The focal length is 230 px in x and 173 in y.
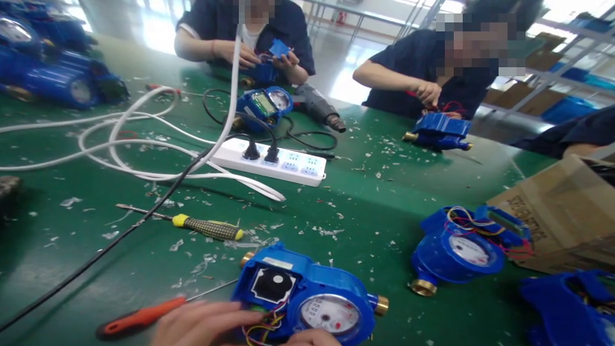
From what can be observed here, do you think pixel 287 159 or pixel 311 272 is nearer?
pixel 311 272

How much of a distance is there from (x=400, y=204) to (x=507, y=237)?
8.03 inches

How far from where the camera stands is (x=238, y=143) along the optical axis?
0.518 m

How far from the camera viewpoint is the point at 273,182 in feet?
1.562

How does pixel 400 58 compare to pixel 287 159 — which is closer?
pixel 287 159

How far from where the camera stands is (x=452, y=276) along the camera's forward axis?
30.4 cm

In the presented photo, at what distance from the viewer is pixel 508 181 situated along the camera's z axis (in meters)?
0.737

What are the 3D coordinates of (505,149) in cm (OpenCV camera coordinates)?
(75.8, -10.7, 97.6)

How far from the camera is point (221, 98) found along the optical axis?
2.451 ft

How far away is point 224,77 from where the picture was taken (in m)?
0.933

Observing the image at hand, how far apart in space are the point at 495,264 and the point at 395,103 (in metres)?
1.006

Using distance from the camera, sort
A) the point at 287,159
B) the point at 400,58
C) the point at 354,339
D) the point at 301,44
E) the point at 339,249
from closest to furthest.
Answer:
the point at 354,339 → the point at 339,249 → the point at 287,159 → the point at 400,58 → the point at 301,44

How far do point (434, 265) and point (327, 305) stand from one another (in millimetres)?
194

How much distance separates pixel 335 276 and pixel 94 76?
28.38 inches

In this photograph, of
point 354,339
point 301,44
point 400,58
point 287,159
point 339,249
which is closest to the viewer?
point 354,339

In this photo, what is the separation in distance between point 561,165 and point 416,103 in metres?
0.806

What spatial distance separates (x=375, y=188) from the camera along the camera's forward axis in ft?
1.761

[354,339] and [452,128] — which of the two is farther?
[452,128]

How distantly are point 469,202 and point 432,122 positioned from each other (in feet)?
1.088

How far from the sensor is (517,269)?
1.384 feet

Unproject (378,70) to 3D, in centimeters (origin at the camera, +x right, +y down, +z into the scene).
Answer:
(23.0, -43.8, 87.7)

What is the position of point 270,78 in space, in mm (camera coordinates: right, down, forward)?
(-129, -414, 861)

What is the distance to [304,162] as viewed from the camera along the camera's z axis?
508 mm
